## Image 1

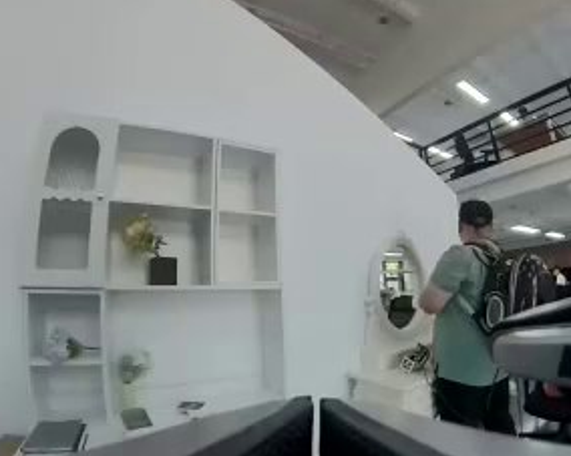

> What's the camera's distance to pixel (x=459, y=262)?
About 1.28m
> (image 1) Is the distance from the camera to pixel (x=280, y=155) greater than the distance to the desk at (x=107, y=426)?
Yes
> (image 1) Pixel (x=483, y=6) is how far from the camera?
About 3.78m
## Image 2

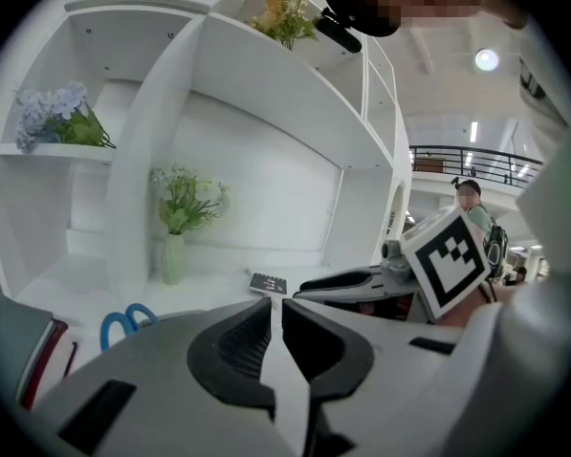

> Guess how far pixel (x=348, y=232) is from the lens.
About 0.62m
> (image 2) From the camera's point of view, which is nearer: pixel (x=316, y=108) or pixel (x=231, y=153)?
Pixel (x=316, y=108)
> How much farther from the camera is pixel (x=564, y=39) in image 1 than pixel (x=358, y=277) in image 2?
3.04m
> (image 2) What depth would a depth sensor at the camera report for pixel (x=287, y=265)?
About 0.58m
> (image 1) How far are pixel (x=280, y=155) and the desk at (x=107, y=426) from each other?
About 1.34m
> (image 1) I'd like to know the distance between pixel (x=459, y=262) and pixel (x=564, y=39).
About 5.03m
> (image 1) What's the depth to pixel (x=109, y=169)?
About 1.08m
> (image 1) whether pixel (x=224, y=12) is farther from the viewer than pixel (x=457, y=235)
No
